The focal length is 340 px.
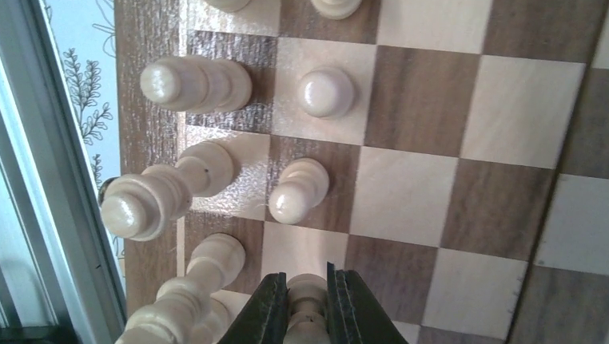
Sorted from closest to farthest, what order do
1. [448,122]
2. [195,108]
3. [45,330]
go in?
[195,108], [448,122], [45,330]

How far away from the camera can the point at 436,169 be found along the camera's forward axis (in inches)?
4.22

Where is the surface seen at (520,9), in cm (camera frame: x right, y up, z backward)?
(6.0, 4.5, -9.3)

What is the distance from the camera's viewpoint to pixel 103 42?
14.0cm

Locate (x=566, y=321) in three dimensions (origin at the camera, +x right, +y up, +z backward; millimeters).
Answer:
(87, -50, -113)

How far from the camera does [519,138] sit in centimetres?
10.1

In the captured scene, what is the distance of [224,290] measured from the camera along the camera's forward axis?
0.429ft

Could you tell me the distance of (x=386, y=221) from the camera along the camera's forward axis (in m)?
0.11

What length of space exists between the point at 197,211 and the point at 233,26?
0.07 metres

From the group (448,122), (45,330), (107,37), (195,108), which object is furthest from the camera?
(45,330)

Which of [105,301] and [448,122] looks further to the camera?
[105,301]

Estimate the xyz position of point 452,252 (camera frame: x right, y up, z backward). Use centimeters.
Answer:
(4.9, -2.7, -11.3)

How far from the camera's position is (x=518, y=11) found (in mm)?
93

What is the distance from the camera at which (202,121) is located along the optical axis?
0.12 meters

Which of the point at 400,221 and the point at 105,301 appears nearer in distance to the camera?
the point at 400,221

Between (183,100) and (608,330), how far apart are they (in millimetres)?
148

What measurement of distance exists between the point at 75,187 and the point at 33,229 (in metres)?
0.03

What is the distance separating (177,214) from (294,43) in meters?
0.06

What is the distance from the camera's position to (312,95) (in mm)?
82

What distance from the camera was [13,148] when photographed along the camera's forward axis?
0.508 ft

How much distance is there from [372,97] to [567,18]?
0.183ft

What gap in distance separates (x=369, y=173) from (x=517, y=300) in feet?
0.21

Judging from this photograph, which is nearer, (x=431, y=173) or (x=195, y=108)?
(x=195, y=108)
